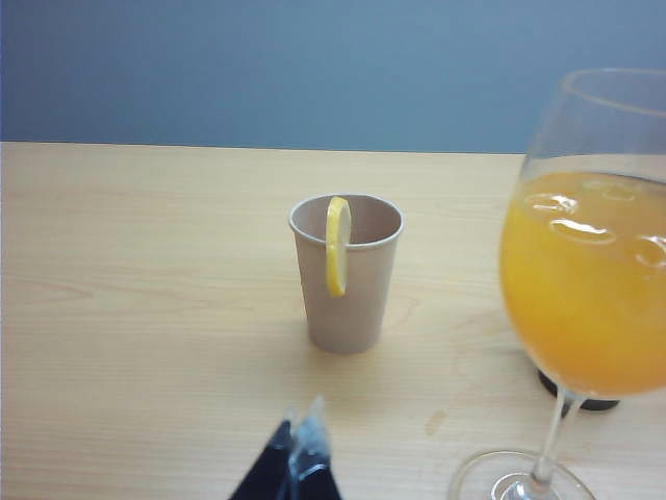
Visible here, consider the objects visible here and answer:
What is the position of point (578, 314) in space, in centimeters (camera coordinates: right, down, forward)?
(6.7, 1.8, 13.6)

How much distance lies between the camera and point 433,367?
0.314 meters

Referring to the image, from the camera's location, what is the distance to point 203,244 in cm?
45.3

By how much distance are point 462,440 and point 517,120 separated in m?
0.531

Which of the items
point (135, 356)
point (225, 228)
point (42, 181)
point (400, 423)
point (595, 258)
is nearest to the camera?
point (595, 258)

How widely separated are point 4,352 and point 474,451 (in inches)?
12.15

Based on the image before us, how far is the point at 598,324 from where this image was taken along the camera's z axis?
13.3 cm

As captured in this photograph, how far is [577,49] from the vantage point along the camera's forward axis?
0.620m

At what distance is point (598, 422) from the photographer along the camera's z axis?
27.7 cm

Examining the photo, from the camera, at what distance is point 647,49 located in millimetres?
616

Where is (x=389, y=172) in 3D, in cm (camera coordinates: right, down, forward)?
(6.3, -10.4, 62.3)

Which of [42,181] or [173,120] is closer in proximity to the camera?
[42,181]

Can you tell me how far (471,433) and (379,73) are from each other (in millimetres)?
512

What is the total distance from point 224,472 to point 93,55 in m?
0.621

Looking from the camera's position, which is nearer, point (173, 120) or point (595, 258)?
point (595, 258)

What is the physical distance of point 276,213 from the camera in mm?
514

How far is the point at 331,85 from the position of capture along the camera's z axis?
65.7 centimetres

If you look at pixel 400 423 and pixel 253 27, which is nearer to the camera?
pixel 400 423

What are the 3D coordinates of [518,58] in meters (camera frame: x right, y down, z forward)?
(0.234, -0.255, 0.629)

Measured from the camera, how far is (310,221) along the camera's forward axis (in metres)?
0.324

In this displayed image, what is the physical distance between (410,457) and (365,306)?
0.296ft

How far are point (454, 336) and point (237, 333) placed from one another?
0.156 metres

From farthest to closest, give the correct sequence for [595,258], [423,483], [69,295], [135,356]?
1. [69,295]
2. [135,356]
3. [423,483]
4. [595,258]
